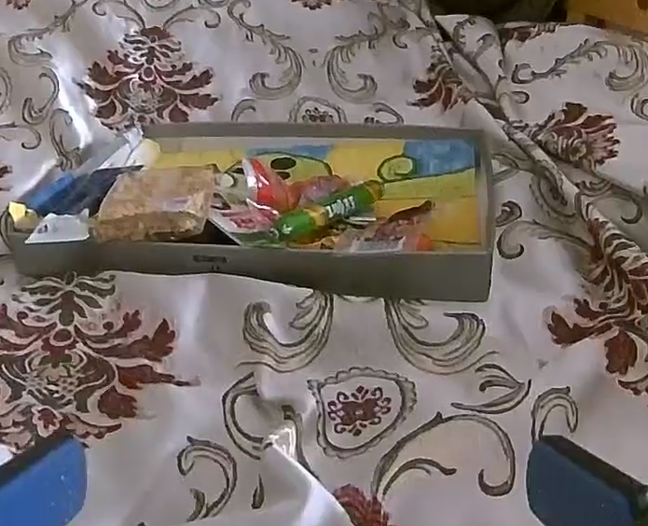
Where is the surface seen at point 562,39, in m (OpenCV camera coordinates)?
(0.271, -0.253, 0.723)

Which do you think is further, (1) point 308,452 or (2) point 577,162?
(2) point 577,162

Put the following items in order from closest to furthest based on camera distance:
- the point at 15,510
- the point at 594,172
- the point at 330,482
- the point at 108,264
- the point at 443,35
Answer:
1. the point at 15,510
2. the point at 330,482
3. the point at 108,264
4. the point at 594,172
5. the point at 443,35

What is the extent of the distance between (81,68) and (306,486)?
0.64 metres

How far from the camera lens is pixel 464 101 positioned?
72.0 centimetres

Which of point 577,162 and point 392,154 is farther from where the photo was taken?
point 392,154

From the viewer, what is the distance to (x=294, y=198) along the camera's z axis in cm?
50.4

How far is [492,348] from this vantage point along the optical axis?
1.301 ft

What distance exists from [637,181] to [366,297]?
23.0 centimetres

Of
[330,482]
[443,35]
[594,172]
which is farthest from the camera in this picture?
[443,35]

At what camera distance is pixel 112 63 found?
76.0 cm

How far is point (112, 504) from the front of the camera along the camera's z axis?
0.992 ft

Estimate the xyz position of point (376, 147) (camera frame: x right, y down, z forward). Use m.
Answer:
(0.050, -0.110, 0.658)

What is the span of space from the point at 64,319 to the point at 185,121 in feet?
1.20

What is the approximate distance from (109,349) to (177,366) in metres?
0.05

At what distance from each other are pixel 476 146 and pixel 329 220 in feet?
0.74

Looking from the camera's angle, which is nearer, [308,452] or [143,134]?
[308,452]

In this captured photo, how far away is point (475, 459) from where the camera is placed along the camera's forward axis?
0.998 ft

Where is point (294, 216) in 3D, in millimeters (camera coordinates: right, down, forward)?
(-19, -30, 448)

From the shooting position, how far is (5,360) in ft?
1.24

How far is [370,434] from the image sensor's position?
0.34 m

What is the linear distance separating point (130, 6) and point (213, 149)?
28.7cm

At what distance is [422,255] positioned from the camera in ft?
1.39
